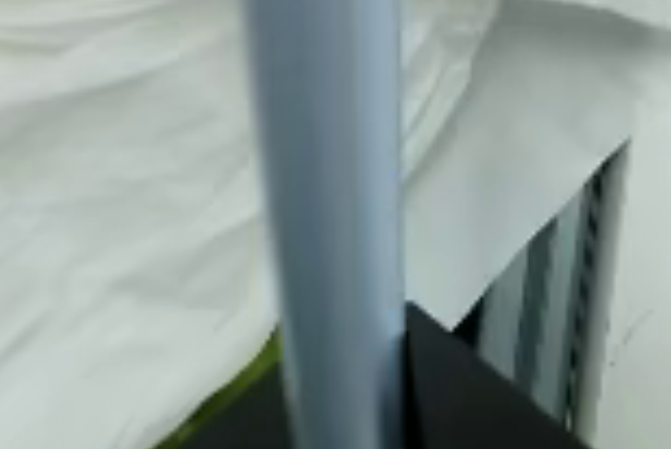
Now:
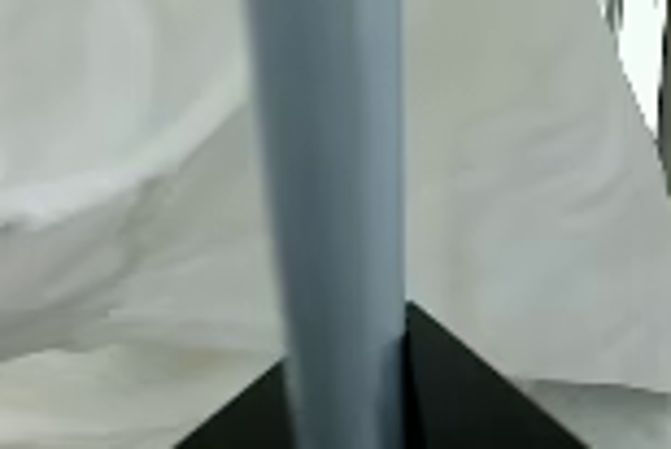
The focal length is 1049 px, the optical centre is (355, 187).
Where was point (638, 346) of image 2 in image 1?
out of view
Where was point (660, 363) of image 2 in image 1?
out of view
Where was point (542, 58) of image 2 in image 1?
out of view
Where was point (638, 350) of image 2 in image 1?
out of view
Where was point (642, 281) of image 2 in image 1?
out of view
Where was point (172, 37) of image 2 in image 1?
out of view
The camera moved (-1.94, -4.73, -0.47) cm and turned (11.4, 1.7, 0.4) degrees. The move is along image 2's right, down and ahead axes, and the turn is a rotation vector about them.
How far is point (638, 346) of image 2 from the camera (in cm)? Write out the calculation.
Match in image 1: out of view, so can't triangulate
Depth ≈ 31.6 cm
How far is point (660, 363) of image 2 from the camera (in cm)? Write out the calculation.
Match in image 1: out of view, so can't triangulate
Depth ≈ 31.9 cm
